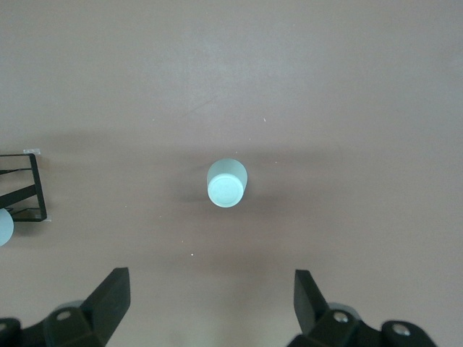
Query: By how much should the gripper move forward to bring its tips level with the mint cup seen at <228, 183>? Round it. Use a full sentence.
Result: Along the gripper's pointing direction, the mint cup seen at <228, 183> lies ahead of the fingertips by 28 centimetres.
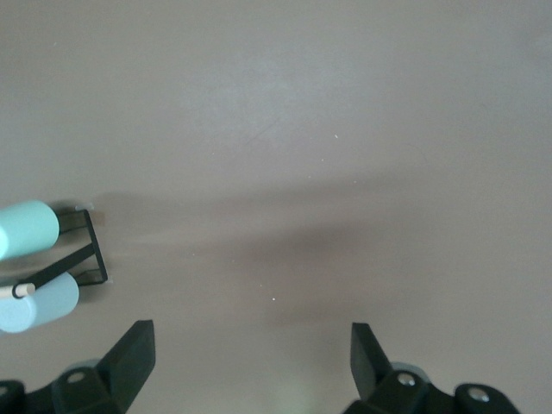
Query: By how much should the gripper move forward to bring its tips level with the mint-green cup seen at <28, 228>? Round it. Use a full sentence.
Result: Along the gripper's pointing direction, the mint-green cup seen at <28, 228> lies ahead of the fingertips by 27 centimetres.
